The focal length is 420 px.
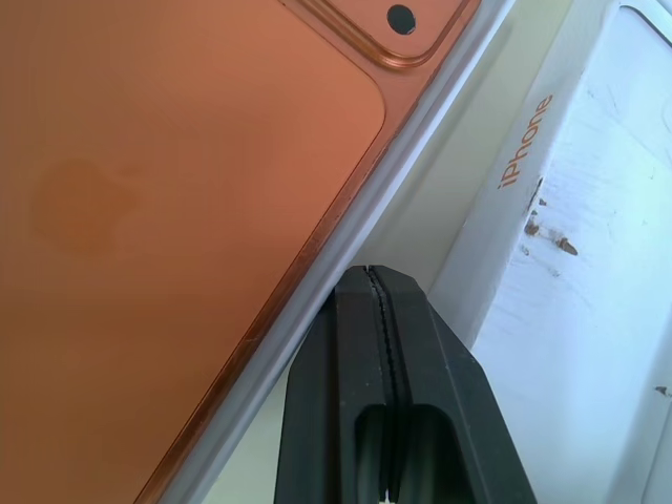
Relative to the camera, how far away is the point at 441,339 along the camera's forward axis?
68mm

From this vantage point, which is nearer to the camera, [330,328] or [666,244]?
[330,328]

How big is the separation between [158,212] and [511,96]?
98 millimetres

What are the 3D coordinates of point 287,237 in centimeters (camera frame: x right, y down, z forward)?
(-0.8, -0.3, 8.0)

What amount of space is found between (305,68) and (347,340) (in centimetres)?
5.5

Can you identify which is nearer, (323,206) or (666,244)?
(323,206)

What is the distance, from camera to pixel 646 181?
0.116 metres

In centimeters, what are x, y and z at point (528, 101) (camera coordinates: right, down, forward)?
(5.5, -4.2, 11.3)

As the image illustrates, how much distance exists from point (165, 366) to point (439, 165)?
8.2 centimetres

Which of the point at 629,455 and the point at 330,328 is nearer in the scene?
the point at 330,328

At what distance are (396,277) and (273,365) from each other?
0.029 m

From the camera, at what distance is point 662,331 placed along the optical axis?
0.114m

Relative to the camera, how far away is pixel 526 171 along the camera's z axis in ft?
0.324

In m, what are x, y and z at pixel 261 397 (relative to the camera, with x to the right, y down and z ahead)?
(-0.012, 0.025, 0.071)

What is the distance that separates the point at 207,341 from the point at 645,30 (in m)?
0.151

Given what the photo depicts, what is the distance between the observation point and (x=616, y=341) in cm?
10.5

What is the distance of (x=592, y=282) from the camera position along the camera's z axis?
4.25 inches

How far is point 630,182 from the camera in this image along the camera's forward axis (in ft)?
0.378

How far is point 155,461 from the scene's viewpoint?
0.231 ft

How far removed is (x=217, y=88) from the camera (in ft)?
0.273

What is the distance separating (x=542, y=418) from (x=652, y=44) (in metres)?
0.115
